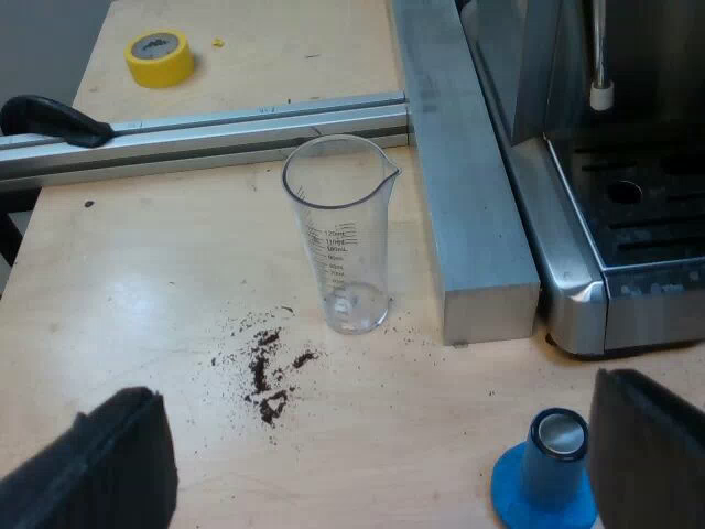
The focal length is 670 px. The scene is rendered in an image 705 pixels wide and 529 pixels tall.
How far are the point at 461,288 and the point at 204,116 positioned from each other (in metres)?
0.259

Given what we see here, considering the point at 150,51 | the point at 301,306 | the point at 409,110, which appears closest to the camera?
the point at 301,306

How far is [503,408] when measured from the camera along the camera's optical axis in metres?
0.359

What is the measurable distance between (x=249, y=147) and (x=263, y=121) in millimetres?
21

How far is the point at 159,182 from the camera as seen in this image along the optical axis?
0.500m

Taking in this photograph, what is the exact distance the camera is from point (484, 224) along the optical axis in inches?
14.84

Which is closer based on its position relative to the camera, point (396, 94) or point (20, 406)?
point (20, 406)

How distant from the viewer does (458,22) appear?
0.517m

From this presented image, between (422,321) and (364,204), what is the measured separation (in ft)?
0.367

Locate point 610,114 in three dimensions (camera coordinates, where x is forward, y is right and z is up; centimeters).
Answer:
(40.5, 15.0, 10.1)

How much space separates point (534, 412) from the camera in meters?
0.356

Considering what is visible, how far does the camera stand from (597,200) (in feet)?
1.226

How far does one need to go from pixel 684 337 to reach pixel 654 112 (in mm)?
141

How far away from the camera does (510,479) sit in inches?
12.47

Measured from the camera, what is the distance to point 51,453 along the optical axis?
0.300 feet

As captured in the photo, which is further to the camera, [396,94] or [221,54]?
[221,54]

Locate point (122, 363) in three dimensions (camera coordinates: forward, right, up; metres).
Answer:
(0.397, -0.141, -0.048)

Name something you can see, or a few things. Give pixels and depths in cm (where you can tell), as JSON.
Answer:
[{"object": "espresso machine", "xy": [599, 243], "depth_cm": 35.2}, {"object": "blue tamper", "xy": [546, 474], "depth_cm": 28.1}, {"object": "measuring glass", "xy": [339, 237]}, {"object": "table", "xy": [132, 287], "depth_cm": 43.5}]
